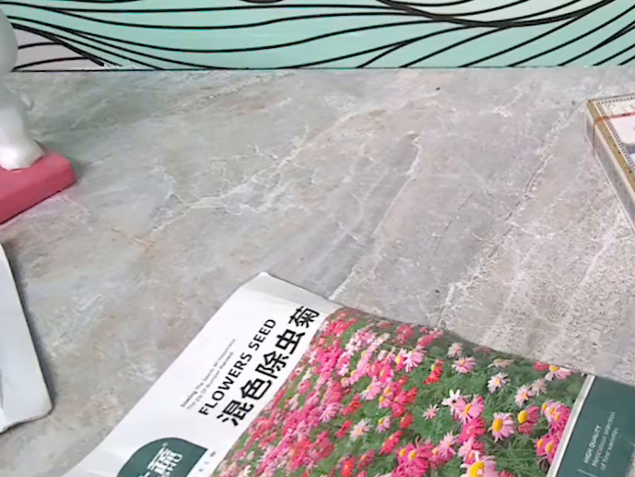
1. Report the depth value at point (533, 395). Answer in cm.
21.2 cm
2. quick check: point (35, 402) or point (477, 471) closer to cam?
Point (477, 471)
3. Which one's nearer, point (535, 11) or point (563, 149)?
Point (563, 149)
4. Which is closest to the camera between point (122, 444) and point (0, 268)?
Point (122, 444)
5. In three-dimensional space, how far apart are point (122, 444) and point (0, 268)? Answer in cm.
12.3 cm
